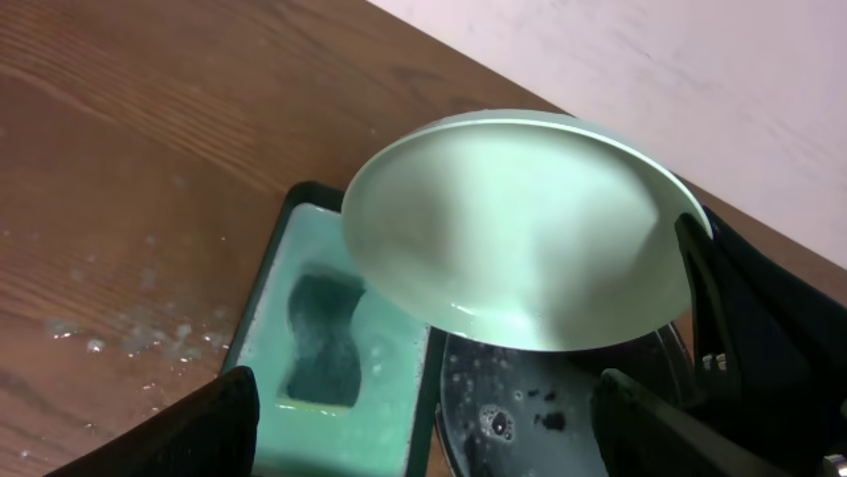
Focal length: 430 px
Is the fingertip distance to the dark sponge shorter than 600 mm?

yes

